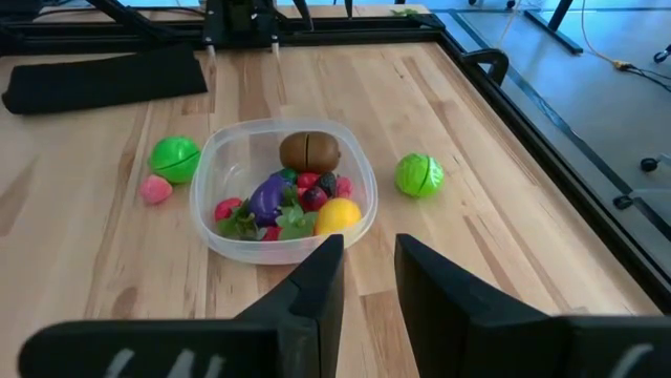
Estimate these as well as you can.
[request] To keep the yellow lemon from colliding with the pink strawberry at (224, 208), which sideways direction in the image should it not be moved, right or left? Format: JSON
[reply] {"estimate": "left"}
[request] If this photo were printed on clear film and viewed from the back, would the yellow lemon be on the left or right of the pink strawberry at (224, 208)? Format: JSON
[reply] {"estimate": "left"}
